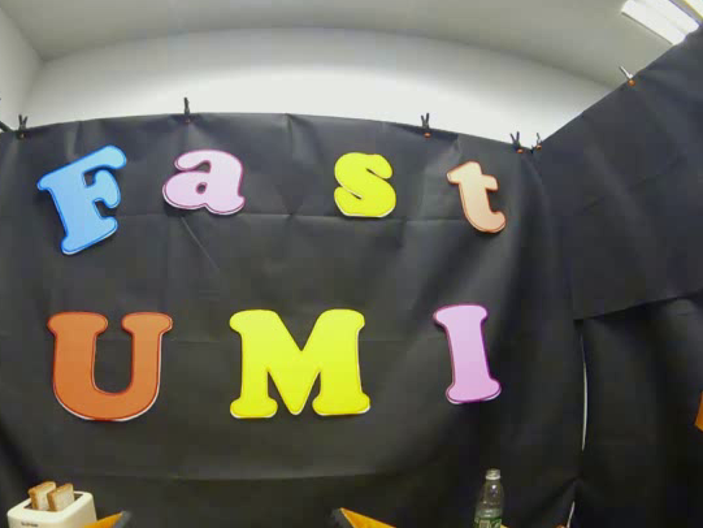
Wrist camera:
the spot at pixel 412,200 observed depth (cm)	121.0
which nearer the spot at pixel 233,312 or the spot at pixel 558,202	spot at pixel 233,312
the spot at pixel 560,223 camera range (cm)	129.2
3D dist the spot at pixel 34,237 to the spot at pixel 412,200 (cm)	104.9
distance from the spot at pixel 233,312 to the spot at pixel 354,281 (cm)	32.2
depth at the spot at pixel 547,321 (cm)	115.9
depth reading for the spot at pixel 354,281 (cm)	106.7
